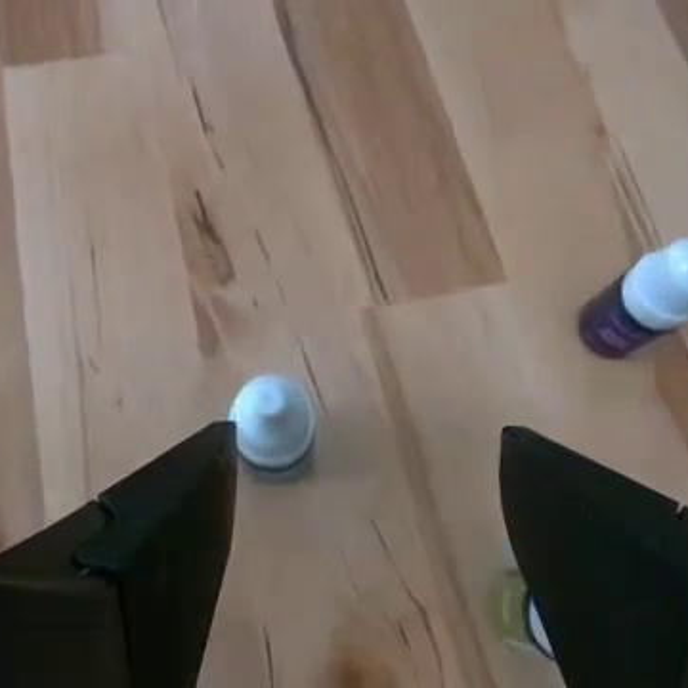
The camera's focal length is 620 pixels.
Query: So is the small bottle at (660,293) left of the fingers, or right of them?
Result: right
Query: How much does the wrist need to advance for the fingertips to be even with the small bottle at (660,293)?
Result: 4.0 centimetres
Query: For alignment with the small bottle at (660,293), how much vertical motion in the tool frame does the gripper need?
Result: up 2.0 centimetres
